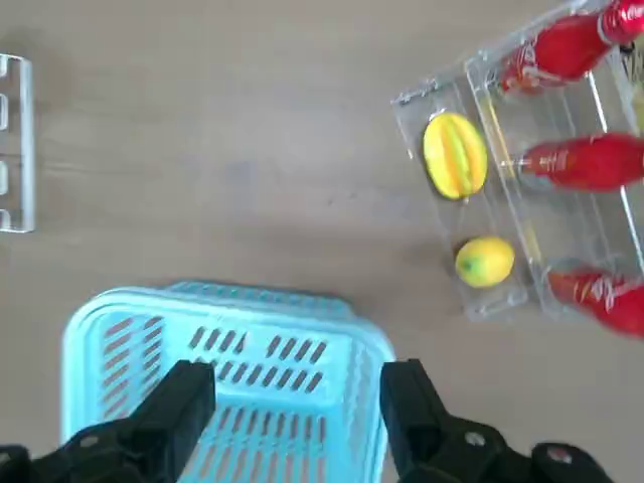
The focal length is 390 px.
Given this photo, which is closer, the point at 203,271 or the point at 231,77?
the point at 231,77

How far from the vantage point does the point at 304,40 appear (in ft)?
1.610

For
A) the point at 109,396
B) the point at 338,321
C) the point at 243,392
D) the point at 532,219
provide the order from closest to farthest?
the point at 338,321 → the point at 109,396 → the point at 532,219 → the point at 243,392

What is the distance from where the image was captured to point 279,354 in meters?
0.560

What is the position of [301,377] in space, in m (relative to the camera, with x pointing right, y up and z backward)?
(-0.034, -0.192, -0.565)

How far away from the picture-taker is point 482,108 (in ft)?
1.630

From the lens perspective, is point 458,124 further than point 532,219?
No

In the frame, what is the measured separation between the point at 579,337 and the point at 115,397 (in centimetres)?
61.4

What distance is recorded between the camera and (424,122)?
1.654 feet

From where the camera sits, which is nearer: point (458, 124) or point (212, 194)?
point (458, 124)

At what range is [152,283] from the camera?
54.8cm

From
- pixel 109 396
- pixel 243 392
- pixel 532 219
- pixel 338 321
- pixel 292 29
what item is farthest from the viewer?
pixel 243 392

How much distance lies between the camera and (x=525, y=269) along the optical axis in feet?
1.753

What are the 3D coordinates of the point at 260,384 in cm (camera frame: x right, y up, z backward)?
(-9.5, -20.4, -56.7)

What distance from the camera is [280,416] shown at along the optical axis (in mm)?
543

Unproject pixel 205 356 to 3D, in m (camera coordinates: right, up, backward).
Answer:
(-0.173, -0.161, -0.562)

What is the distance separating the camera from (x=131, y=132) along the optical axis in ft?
1.686

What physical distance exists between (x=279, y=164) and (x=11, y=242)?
0.393m

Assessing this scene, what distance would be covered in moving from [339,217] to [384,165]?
9.2cm

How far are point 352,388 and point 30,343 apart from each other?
47.4cm

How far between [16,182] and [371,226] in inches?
19.22

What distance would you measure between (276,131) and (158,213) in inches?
7.75

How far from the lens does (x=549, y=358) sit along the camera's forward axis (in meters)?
0.556
